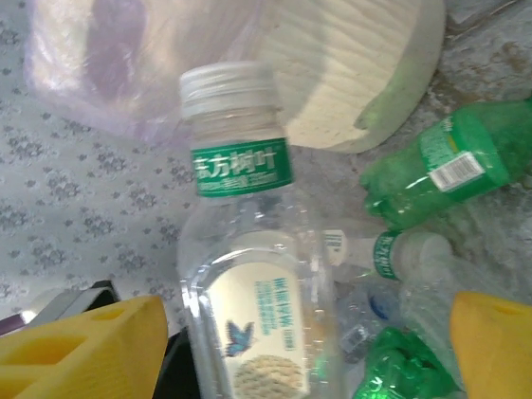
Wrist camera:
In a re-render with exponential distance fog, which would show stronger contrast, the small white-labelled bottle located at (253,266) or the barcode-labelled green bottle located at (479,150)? The small white-labelled bottle.
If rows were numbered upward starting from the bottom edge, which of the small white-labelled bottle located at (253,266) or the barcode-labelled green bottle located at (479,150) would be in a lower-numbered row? The small white-labelled bottle.
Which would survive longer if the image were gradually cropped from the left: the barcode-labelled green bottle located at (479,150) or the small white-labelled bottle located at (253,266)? The barcode-labelled green bottle.
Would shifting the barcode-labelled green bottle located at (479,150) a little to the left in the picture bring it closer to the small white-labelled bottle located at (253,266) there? Yes.
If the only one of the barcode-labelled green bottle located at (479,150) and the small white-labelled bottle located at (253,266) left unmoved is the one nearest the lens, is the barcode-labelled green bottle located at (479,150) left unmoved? No.
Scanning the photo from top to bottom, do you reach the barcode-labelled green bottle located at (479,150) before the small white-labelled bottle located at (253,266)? Yes.
